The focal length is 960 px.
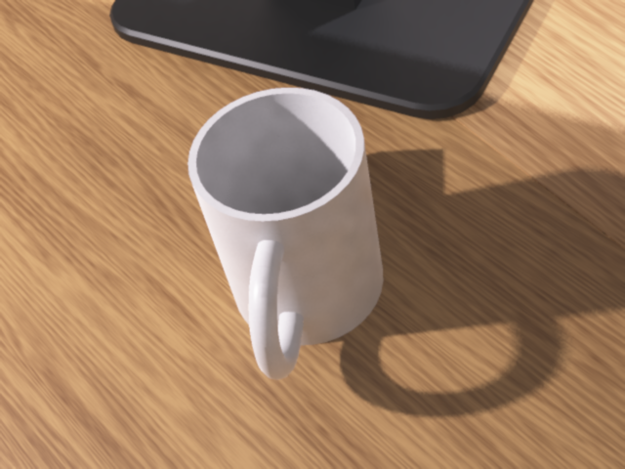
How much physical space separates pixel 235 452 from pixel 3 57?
0.289 metres

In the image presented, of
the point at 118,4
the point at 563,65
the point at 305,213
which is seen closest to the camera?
the point at 305,213

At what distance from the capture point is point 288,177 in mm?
410

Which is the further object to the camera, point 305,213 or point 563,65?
point 563,65

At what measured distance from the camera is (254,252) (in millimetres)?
351

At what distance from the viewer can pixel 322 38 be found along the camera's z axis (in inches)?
19.59

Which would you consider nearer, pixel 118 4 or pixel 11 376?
pixel 11 376

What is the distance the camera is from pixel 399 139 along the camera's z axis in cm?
46.2

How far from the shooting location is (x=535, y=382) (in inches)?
14.75

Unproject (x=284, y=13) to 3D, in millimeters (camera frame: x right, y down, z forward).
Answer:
(-15, -119, 514)

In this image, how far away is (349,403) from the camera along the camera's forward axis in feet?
1.249

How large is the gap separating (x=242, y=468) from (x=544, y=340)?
13.0 cm

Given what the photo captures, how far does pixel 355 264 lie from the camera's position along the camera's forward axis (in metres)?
0.373

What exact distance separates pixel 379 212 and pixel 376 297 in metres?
0.049

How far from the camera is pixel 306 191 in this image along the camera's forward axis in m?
0.418

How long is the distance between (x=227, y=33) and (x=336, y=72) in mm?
70

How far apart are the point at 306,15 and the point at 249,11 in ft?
0.105

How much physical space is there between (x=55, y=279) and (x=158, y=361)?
7.1 cm

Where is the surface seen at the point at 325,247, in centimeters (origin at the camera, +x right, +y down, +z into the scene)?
(0.5, 0.5, 35.2)

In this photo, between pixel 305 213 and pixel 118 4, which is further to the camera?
pixel 118 4

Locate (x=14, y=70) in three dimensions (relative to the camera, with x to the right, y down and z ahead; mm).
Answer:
(-166, -91, 534)

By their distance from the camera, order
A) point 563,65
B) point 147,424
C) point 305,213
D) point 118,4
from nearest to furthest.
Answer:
1. point 305,213
2. point 147,424
3. point 563,65
4. point 118,4

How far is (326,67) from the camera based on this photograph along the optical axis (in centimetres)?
48.4
